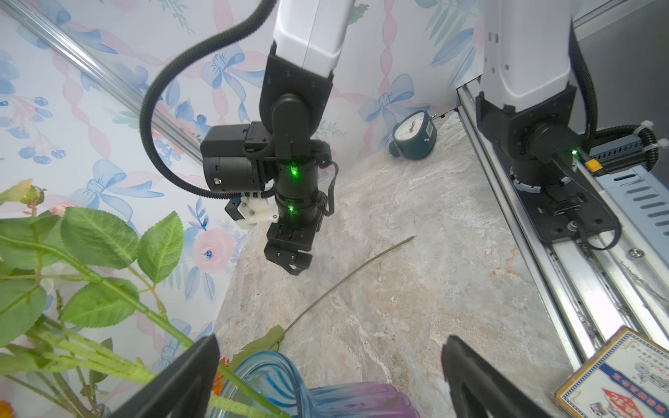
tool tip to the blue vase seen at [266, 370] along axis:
5.1 cm
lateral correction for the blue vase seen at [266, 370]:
5.1 cm left
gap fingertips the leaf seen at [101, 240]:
18.9 cm
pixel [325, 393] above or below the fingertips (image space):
below
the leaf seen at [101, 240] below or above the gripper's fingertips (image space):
above
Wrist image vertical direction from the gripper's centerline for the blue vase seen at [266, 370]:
down
